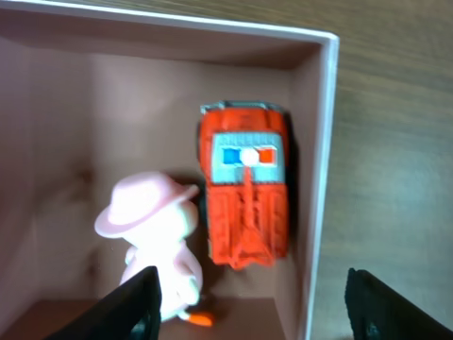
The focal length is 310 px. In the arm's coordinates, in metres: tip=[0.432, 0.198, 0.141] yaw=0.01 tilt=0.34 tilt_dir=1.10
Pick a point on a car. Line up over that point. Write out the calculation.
Car: at (242, 130)
Going straight down, the gripper lands at: (239, 213)
Gap right in the picture ≈ 0.002 m
Gap up in the picture ≈ 0.047 m
Picture right, in the arm's axes = (cos(yaw), sin(yaw)) = (cos(0.01), sin(0.01)) = (1.000, 0.010)
Picture up, in the arm's axes = (-sin(yaw), cos(yaw)) = (-0.010, 1.000)
Move = gap right · picture right + gap up · picture up = 0.002 · (1.000, 0.010) + 0.047 · (-0.010, 1.000) = (0.002, 0.047) m
Target = tip + move = (0.432, 0.198) + (0.002, 0.047) = (0.434, 0.245) m
Length of the move = √(0.002² + 0.047²) = 0.047 m
Already lined up (within 0.02 m)? 0.047 ≥ 0.02, so no
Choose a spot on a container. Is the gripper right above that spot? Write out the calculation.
Container: at (91, 79)
Going straight down, the gripper lands at: (239, 213)
Gap right in the picture ≈ -0.099 m
Gap up in the picture ≈ 0.082 m
Picture right, in the arm's axes = (cos(yaw), sin(yaw)) = (cos(0.01), sin(0.01)) = (1.000, 0.010)
Picture up, in the arm's axes = (-sin(yaw), cos(yaw)) = (-0.010, 1.000)
Move = gap right · picture right + gap up · picture up = -0.099 · (1.000, 0.010) + 0.082 · (-0.010, 1.000) = (-0.100, 0.081) m
Target = tip + move = (0.432, 0.198) + (-0.100, 0.081) = (0.332, 0.279) m
Length of the move = √((-0.100)² + 0.081²) = 0.129 m
Lined up (within 0.02 m)? 0.129 ≥ 0.02, so no
